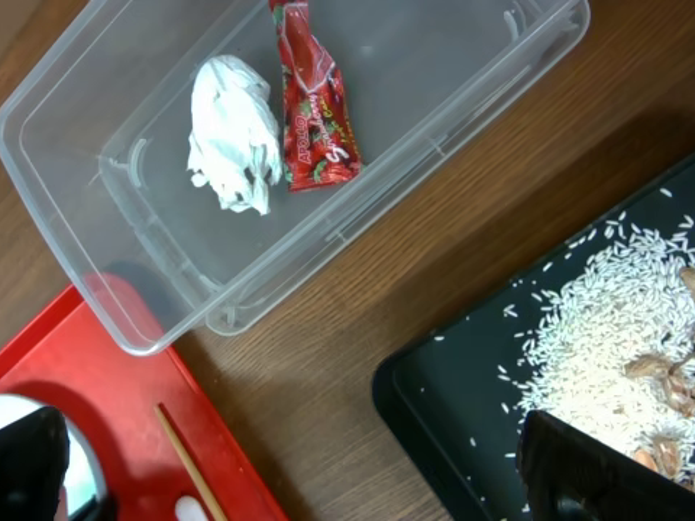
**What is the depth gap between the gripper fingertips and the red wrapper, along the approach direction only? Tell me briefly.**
Around 232 mm forward.

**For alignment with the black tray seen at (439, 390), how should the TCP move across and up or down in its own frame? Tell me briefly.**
The gripper should go 95 mm right and 134 mm down.

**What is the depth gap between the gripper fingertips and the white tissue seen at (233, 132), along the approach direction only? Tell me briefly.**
Around 252 mm forward.

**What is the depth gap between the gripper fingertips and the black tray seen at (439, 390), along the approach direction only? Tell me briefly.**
Around 172 mm forward.

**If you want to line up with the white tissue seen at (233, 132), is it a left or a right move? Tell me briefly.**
Should be left.

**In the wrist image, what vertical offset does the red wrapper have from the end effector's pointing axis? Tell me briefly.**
You need 11 mm up.

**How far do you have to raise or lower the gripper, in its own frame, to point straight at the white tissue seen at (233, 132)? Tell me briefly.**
Go 17 mm up.

